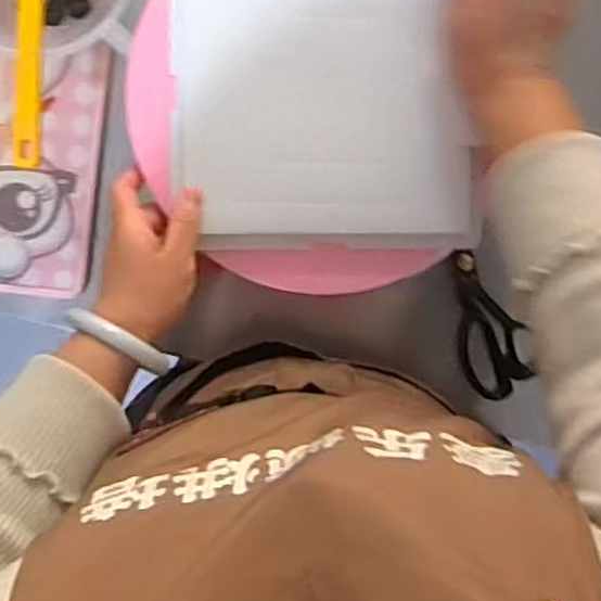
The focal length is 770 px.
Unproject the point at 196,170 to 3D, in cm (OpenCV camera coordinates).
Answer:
(-7.5, -9.7, 56.2)

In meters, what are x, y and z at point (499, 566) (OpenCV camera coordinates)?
(0.075, 0.099, 0.294)

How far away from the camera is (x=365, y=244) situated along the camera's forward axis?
1.894 feet

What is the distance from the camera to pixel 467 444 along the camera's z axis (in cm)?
37.2

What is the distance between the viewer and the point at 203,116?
554mm

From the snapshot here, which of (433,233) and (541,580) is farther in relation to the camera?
(433,233)

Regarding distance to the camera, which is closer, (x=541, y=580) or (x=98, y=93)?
(x=541, y=580)

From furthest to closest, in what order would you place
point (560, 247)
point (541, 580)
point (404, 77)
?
point (404, 77)
point (560, 247)
point (541, 580)

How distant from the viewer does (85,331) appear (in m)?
0.513

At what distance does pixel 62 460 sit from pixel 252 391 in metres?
0.138

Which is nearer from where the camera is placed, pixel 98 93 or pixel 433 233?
pixel 433 233

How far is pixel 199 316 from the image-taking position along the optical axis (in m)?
0.806

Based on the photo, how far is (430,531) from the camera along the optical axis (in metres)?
0.307

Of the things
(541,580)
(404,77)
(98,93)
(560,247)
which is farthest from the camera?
(98,93)

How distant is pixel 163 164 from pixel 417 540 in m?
0.363

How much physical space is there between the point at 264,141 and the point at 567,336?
260mm

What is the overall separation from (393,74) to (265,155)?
0.111 metres

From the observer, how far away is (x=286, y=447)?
1.253 ft

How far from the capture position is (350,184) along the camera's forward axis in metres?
0.569

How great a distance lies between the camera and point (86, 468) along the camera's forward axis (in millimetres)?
485

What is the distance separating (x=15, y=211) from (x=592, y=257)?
1.589 ft

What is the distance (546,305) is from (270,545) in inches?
8.78

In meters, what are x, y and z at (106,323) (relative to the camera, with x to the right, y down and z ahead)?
(-0.126, 0.013, 0.515)
